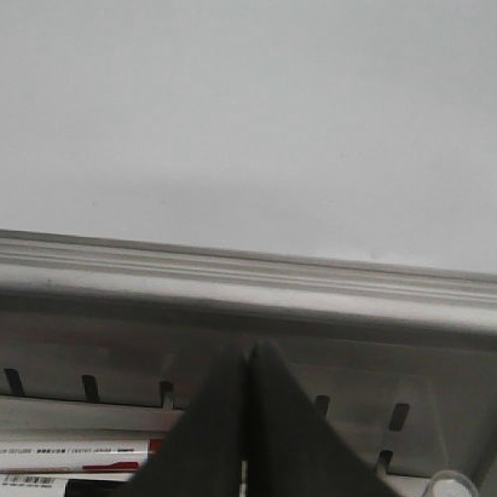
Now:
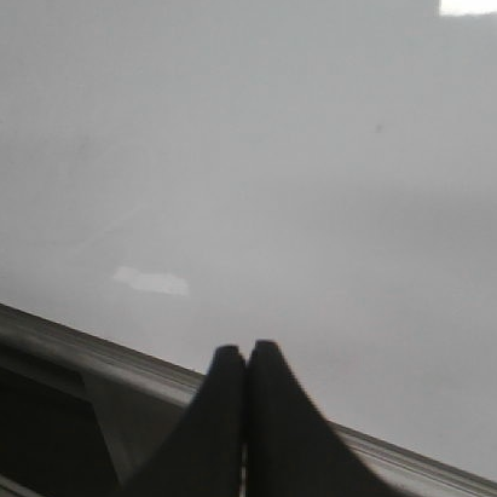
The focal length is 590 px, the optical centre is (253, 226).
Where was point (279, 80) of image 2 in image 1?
out of view
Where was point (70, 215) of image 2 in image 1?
out of view
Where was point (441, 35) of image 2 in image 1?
out of view
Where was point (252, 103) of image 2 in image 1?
out of view
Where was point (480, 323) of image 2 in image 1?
[131, 43]
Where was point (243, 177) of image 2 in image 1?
out of view
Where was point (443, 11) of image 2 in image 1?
out of view
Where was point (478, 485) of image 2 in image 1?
[150, 250]
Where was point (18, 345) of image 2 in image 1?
out of view
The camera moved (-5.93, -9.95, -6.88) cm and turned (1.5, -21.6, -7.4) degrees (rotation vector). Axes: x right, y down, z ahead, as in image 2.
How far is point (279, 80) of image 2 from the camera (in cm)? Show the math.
Match in image 1: out of view, so can't triangulate
Depth by eye ~ 32.5 cm
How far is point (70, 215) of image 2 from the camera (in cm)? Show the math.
Match in image 1: out of view, so can't triangulate
Depth by eye ~ 36.8 cm
